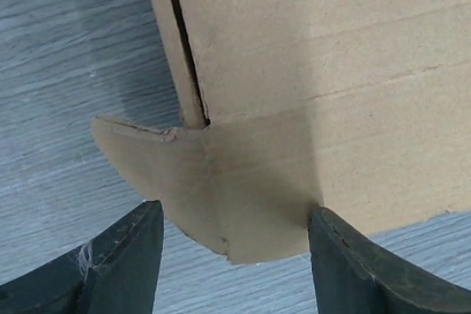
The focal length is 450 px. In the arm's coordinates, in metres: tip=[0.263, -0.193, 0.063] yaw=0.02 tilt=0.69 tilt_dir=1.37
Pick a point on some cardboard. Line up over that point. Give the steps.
Cardboard: pixel (388, 45)
Where the gripper would land: (231, 209)
Error right in the image ≈ 0.046 m
Error up in the image ≈ 0.053 m
Image right, in the arm's axes = (cos(yaw), sin(yaw)) = (cos(0.02), sin(0.02)) = (1.000, 0.020)
Image up, in the arm's axes = (-sin(yaw), cos(yaw)) = (-0.020, 1.000)
Move = error right · image right + error up · image up = 0.046 · (1.000, 0.020) + 0.053 · (-0.020, 1.000) = (0.045, 0.054) m
New position = tip + move = (0.263, -0.193) + (0.045, 0.054) = (0.308, -0.139) m
Length of the move = √(0.045² + 0.054²) = 0.070 m
Lined up already (within 0.02 m)? 0.070 ≥ 0.02, so no
